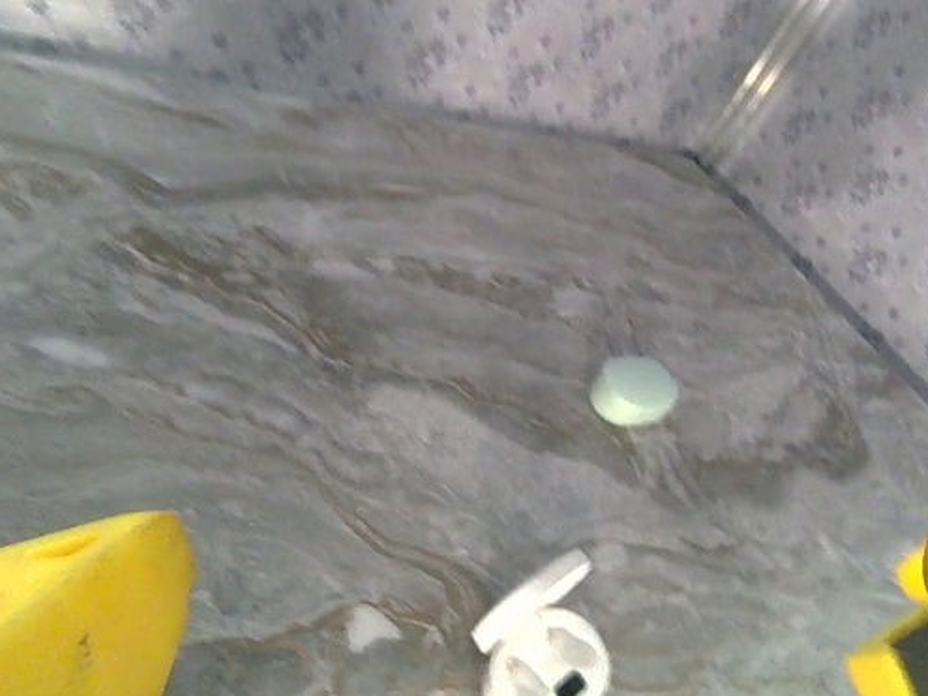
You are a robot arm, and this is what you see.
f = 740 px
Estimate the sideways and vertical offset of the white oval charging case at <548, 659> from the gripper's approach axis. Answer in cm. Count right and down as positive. (-0.1, 20.1)
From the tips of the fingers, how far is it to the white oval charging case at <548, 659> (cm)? 24.1
